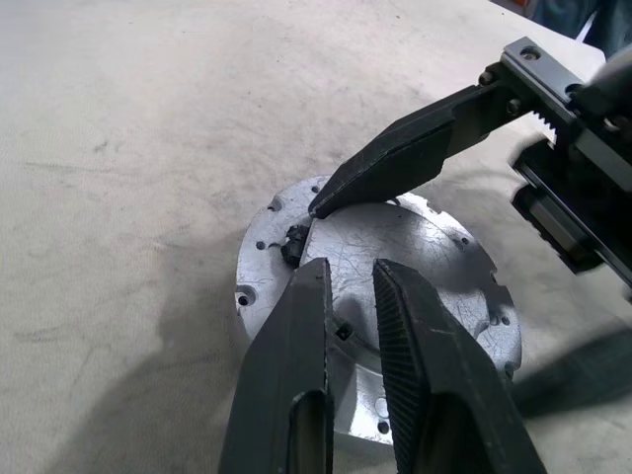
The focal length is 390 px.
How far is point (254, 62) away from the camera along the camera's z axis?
0.199 metres

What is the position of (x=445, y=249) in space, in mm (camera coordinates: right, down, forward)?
(46, 4, 137)

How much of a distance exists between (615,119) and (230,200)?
0.124m

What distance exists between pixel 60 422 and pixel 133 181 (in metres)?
0.083

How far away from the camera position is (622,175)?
10.5cm

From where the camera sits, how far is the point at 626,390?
8.0 cm

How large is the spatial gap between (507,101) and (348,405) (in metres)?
0.110

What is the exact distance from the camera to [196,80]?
17.9cm

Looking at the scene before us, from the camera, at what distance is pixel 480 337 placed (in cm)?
12.1

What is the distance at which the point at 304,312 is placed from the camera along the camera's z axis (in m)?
0.073

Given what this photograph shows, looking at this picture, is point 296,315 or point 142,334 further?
point 142,334

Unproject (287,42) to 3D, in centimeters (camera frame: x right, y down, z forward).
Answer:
(-1.6, -11.1, 21.8)

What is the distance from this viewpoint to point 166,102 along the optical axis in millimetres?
171

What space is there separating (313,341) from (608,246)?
0.337ft

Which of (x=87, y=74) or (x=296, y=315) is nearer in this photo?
(x=296, y=315)

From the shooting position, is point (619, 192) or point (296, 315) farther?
point (619, 192)

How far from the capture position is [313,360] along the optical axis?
6.3 cm
